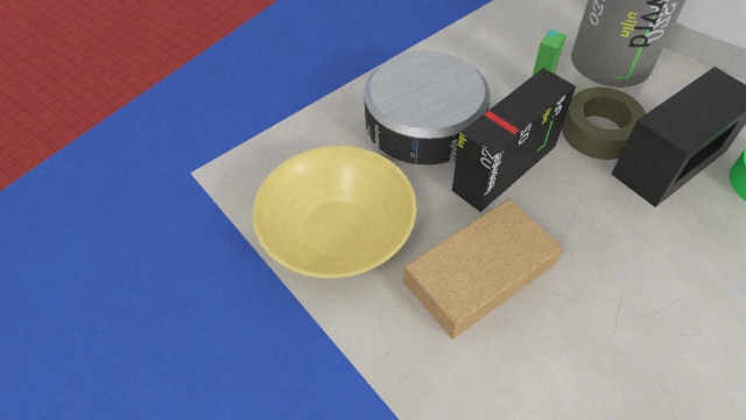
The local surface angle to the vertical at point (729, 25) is 90 deg.
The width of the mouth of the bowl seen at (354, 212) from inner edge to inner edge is 9 cm.
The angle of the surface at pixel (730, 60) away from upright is 0 deg.
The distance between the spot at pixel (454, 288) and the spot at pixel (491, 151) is 8 cm.
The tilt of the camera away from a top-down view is 36 deg.
